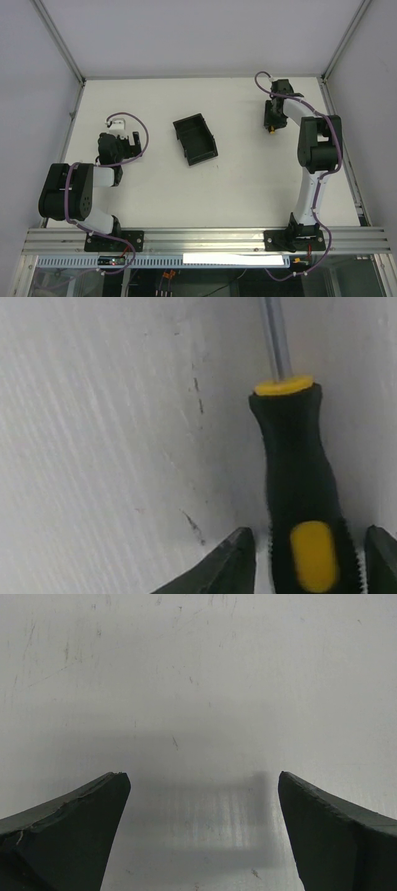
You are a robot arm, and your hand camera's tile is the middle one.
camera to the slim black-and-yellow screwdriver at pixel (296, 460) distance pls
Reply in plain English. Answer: 0.129m, roughly.
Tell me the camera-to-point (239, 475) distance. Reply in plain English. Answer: Roughly 0.144m.
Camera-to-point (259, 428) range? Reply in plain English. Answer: 0.137m, roughly.
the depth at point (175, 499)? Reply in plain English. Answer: The depth is 0.151m.
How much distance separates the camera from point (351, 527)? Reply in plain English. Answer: Estimated at 0.142m.
